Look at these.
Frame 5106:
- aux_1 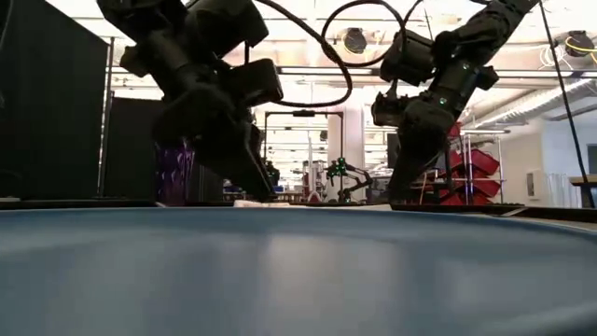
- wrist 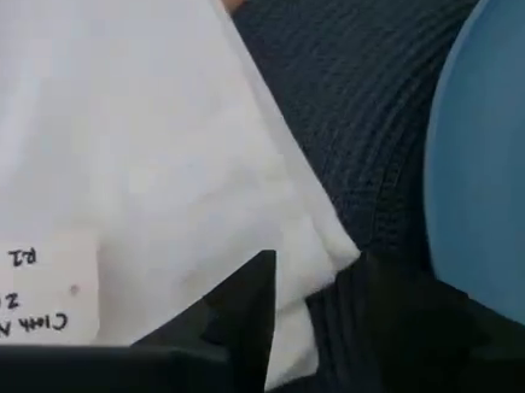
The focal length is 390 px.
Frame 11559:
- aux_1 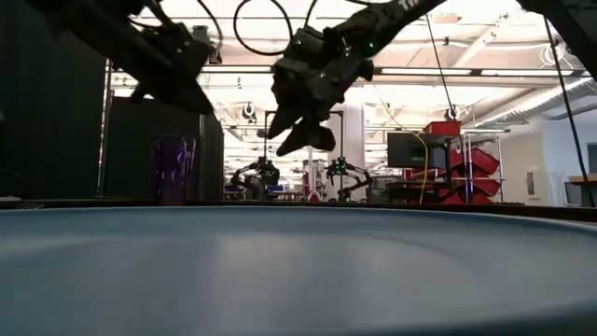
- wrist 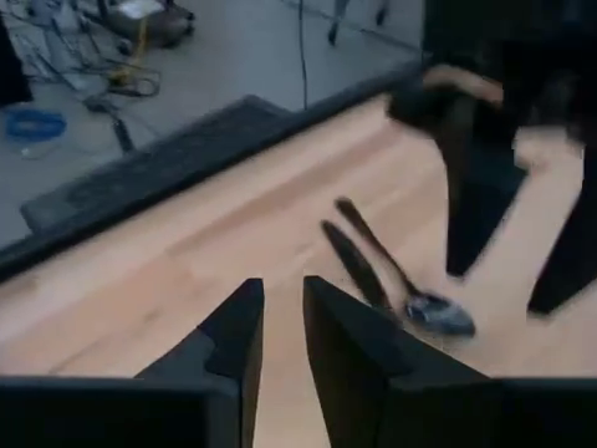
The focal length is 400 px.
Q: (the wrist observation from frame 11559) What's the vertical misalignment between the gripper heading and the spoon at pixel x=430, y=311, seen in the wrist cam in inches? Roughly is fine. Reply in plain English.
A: Roughly 4 inches down.
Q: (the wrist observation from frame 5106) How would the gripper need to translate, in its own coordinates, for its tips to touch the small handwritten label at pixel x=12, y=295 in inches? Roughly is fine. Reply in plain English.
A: That's 4 inches left, 1 inch down and 0 inches forward.
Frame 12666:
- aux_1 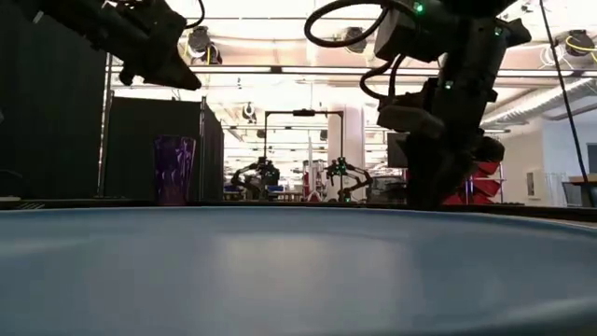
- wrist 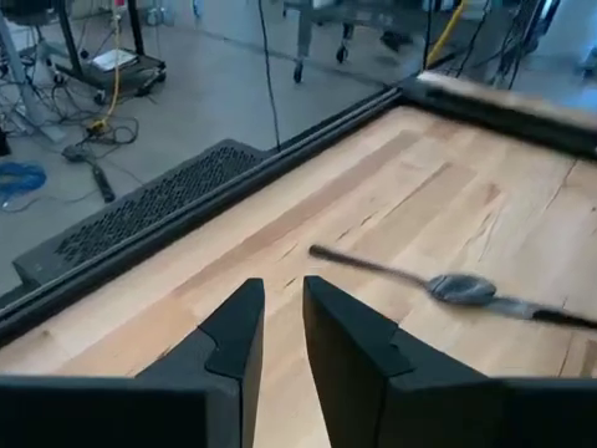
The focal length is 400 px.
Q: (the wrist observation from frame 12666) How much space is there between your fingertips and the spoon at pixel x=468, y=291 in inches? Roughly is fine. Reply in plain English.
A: Close to 13 inches.
